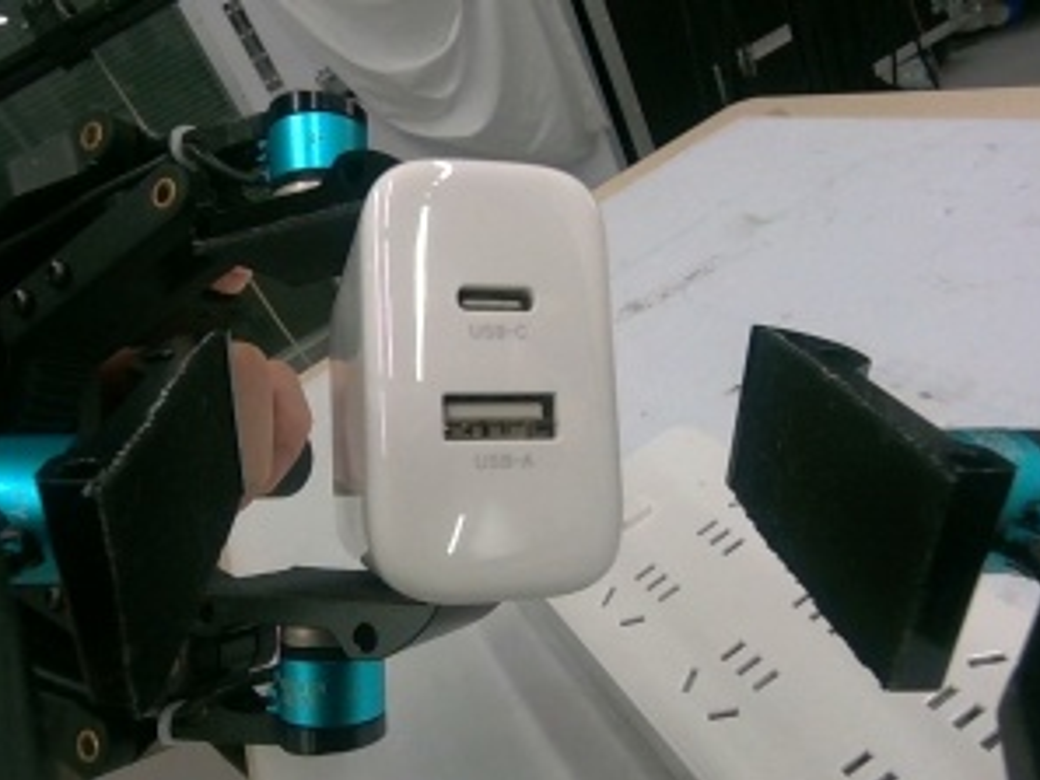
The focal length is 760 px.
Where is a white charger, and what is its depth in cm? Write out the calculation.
Location: (481, 379)
Edges: (467, 161), (480, 601)
Apparent size = sqrt((480 - 467)^2 + (601 - 161)^2) = 440 px
Actual size: about 5.0 cm
Distance = focal length * actual size / apparent size = 760 * 5.0 / 440 = 8.6 cm
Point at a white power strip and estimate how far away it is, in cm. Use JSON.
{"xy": [719, 666], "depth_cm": 20.5}
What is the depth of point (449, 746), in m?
0.262
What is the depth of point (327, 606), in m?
0.097
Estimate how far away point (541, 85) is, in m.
1.632
